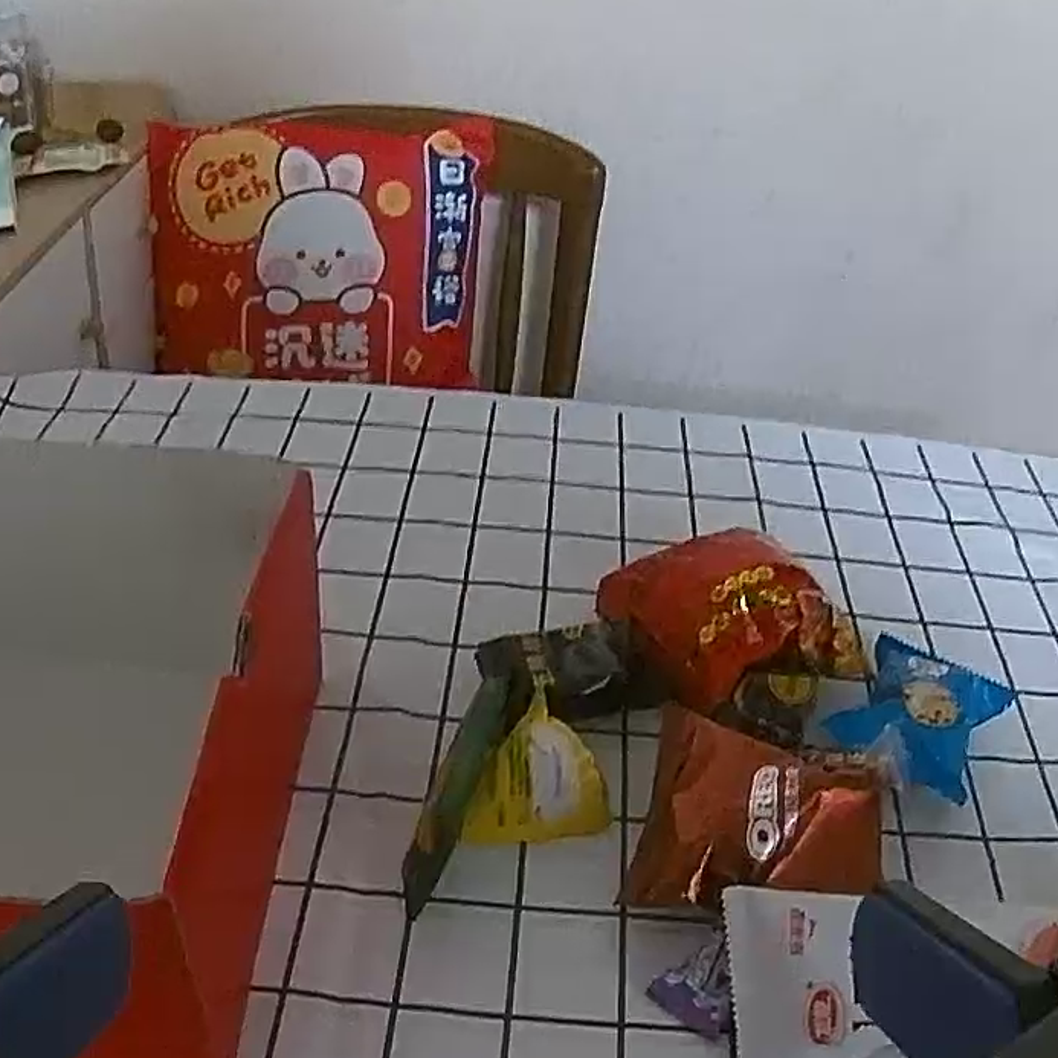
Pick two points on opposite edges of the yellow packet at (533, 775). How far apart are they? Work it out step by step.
Physical size: about 5.3 cm
Endpoints: (530, 703), (536, 842)
Size in the image = sqrt((536 - 530)^2 + (842 - 703)^2) = 139 px
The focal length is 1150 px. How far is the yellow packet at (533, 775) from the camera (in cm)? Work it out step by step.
Depth = focal length * physical size / size in the image = 1150 * 5.3 / 139 = 43.8 cm
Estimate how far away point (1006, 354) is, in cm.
130.9
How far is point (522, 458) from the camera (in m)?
0.64
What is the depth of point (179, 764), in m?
0.45
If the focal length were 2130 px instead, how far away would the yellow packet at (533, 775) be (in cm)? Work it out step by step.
Depth = focal length * physical size / size in the image = 2130 * 5.3 / 139 = 81.2 cm
